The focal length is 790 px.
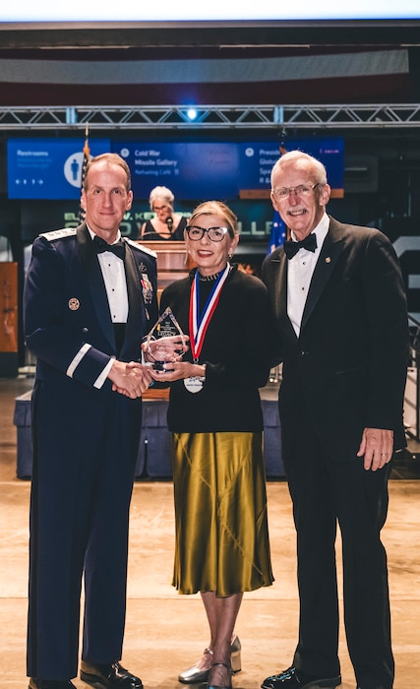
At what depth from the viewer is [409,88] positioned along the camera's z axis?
9109 mm

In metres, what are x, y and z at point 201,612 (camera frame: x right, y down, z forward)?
(-0.04, 1.14, 3.35)

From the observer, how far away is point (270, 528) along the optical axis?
4.69m

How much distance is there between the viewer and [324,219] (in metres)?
2.57

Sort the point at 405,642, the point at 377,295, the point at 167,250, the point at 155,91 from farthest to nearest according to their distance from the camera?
the point at 155,91 → the point at 167,250 → the point at 405,642 → the point at 377,295

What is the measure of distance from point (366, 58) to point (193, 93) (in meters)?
2.08

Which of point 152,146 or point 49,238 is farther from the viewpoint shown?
point 152,146

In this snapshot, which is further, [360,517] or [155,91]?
[155,91]

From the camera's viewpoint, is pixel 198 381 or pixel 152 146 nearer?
pixel 198 381

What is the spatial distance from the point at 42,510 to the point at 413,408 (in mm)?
5159

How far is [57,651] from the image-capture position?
2.48 meters

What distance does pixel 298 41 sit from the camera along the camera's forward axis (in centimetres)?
234

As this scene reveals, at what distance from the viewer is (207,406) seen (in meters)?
2.64

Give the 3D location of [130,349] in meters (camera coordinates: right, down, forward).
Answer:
(-0.26, 0.02, 2.58)

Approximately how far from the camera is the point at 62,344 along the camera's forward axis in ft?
8.01

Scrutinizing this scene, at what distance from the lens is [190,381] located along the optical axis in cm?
262

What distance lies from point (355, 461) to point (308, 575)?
1.48ft

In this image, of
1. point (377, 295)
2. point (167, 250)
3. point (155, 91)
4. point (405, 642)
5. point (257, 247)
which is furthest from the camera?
point (257, 247)

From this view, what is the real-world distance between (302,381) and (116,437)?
0.63 metres

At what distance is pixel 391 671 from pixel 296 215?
1461mm

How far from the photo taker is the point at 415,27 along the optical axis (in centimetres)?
232

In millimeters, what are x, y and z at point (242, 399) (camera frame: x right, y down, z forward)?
(110, 185, 2676)

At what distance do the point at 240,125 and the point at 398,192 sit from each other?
5119mm
